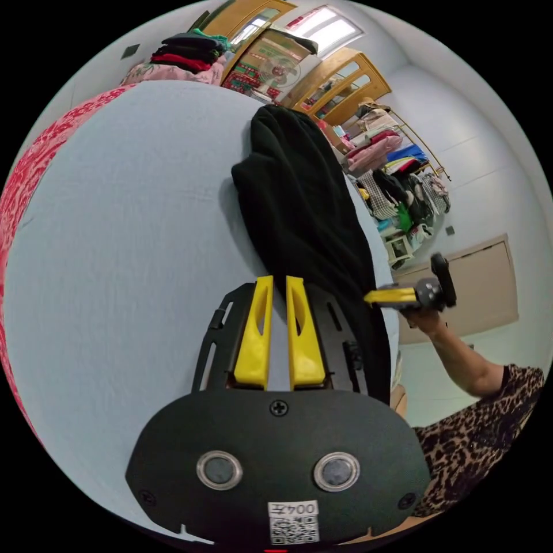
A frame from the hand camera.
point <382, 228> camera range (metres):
1.52
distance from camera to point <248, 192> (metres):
0.20
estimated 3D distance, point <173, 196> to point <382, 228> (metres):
1.94
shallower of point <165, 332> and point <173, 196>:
point <165, 332>
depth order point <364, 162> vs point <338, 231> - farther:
point <364, 162>
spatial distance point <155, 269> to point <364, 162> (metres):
2.44
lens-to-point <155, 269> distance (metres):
0.14
